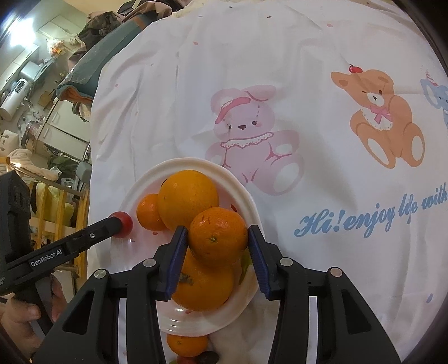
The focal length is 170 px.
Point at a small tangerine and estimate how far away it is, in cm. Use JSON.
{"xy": [148, 211], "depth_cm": 17.6}
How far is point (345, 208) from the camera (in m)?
0.11
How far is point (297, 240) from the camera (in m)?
0.12
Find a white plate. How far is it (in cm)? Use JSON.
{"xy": [246, 196], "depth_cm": 14.7}
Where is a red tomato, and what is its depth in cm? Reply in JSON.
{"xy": [123, 220], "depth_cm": 16.7}
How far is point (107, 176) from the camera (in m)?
0.26
